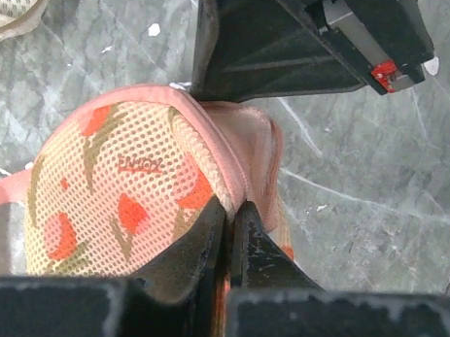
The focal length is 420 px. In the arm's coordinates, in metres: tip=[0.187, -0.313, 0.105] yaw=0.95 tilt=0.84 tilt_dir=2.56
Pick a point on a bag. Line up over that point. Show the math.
Bag: at (147, 153)
Where the gripper would land: (250, 180)
Error right in the picture ≈ -0.040 m
Error up in the picture ≈ 0.018 m
Picture right, in the arm's axes = (cos(yaw), sin(yaw)) = (cos(0.95), sin(0.95)) = (0.582, 0.813)
Picture up, in the arm's axes = (-sin(yaw), cos(yaw)) = (-0.813, 0.582)
Move = error right * picture right + error up * picture up = -0.040 * (0.582, 0.813) + 0.018 * (-0.813, 0.582) = (-0.038, -0.022) m
Goal = tip + move = (0.187, -0.313) + (-0.038, -0.022) = (0.149, -0.335) m
Length of the move = sqrt((-0.038)^2 + (-0.022)^2) = 0.044 m
Lined up before moving (within 0.02 m)? 0.044 >= 0.02, so no
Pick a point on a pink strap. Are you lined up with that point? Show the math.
Pink strap: at (4, 192)
Where the gripper would land: (250, 180)
Error right in the picture ≈ -0.148 m
Error up in the picture ≈ -0.008 m
Picture right, in the arm's axes = (cos(yaw), sin(yaw)) = (cos(0.95), sin(0.95)) = (0.582, 0.813)
Picture up, in the arm's axes = (-sin(yaw), cos(yaw)) = (-0.813, 0.582)
Move = error right * picture right + error up * picture up = -0.148 * (0.582, 0.813) + (-0.008) * (-0.813, 0.582) = (-0.080, -0.125) m
Goal = tip + move = (0.187, -0.313) + (-0.080, -0.125) = (0.107, -0.438) m
Length of the move = sqrt((-0.080)^2 + (-0.125)^2) = 0.148 m
Lined up (within 0.02 m)? 0.148 >= 0.02, so no
